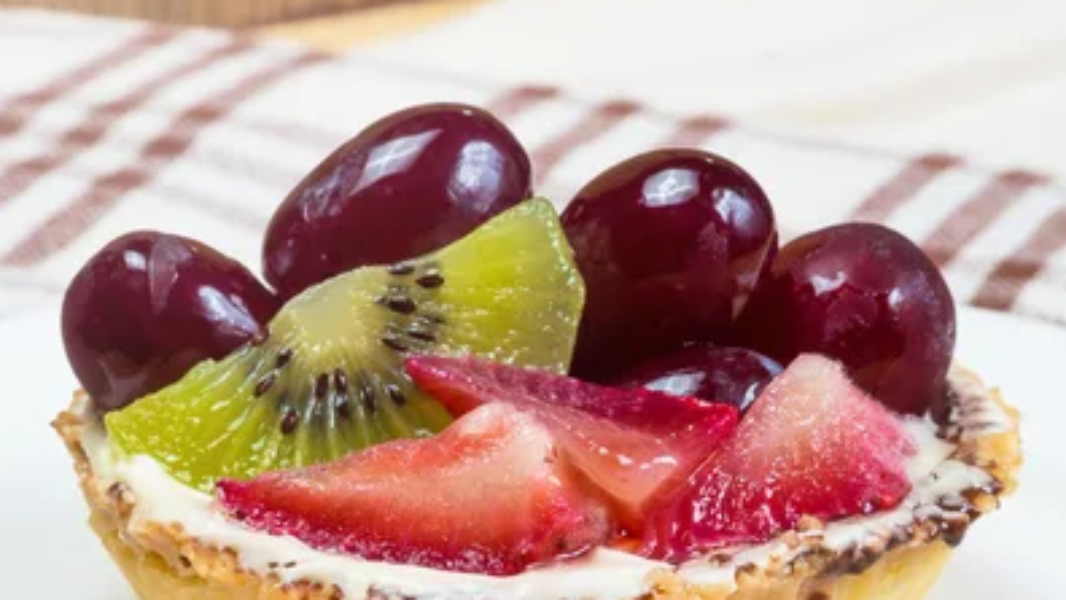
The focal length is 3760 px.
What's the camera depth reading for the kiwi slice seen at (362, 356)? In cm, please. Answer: 33.2 cm.
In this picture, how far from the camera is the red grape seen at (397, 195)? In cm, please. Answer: 34.6 cm.
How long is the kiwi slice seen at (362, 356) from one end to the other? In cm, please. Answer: 4.3 cm.
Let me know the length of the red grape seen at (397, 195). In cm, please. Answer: 2.6 cm.
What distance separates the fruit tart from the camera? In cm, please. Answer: 31.5 cm.
